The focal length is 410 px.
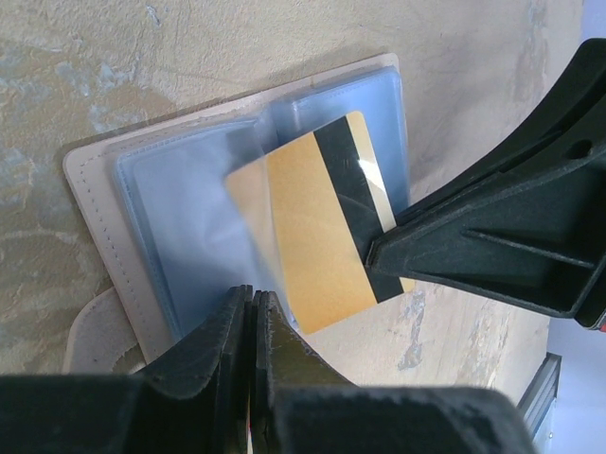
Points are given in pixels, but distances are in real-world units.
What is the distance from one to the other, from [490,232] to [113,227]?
0.138 metres

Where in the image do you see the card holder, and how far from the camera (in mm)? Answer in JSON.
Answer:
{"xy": [143, 228], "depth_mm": 124}

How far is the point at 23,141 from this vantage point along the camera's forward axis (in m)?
0.098

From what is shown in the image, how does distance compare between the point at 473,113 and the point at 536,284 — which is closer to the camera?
the point at 536,284

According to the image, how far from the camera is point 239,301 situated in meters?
0.123

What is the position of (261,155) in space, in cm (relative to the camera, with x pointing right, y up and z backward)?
(-1.5, 2.6, -14.9)

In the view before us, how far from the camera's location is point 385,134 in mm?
179

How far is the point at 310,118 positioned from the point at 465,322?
26.1cm

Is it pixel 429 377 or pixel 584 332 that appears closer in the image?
pixel 429 377

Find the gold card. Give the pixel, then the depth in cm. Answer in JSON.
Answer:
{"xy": [312, 237], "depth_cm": 16.2}

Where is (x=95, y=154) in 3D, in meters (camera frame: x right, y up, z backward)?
(-0.059, 0.021, -0.112)

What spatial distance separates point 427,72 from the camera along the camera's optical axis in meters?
0.236

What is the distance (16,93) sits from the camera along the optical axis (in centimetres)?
9.6

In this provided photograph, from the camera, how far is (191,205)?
13.3cm

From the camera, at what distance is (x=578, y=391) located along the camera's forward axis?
0.650 metres

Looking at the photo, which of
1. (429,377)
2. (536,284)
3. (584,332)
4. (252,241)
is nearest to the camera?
(252,241)

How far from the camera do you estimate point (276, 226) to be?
0.515 feet

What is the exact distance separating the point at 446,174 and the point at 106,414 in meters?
0.273

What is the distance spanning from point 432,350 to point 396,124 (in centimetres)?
19.4
